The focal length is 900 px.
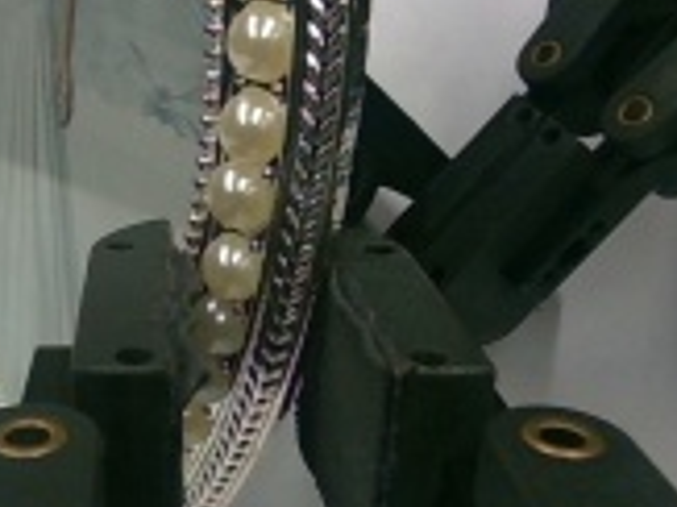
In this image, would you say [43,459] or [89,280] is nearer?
[43,459]

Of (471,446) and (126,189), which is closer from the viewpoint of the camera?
(471,446)

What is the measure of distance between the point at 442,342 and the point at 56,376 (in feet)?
0.128

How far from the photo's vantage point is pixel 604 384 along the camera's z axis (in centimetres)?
18.7

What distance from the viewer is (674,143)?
146 mm

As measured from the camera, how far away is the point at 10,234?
160 mm

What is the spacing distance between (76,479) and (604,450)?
43 mm

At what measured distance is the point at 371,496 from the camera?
0.085 metres

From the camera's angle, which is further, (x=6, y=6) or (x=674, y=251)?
(x=674, y=251)

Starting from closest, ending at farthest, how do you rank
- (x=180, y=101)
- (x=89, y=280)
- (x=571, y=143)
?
(x=89, y=280) < (x=180, y=101) < (x=571, y=143)

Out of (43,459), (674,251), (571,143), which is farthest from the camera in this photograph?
(674,251)

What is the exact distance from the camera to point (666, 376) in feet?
0.616

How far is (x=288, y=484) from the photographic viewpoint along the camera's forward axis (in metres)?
0.174

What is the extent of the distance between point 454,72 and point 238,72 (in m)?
0.174

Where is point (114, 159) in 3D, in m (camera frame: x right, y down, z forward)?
(-0.036, -0.015, 0.141)

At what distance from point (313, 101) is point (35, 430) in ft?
0.148

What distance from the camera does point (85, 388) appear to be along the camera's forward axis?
7.8 centimetres

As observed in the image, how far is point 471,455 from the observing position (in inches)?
3.31

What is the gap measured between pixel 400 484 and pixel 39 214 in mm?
98

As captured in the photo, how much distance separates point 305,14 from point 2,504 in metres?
0.057

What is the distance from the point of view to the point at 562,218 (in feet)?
0.500

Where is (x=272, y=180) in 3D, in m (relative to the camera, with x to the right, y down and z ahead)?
(-0.008, -0.008, 0.101)

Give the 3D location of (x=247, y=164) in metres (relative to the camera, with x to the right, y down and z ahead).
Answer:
(-0.010, -0.010, 0.101)
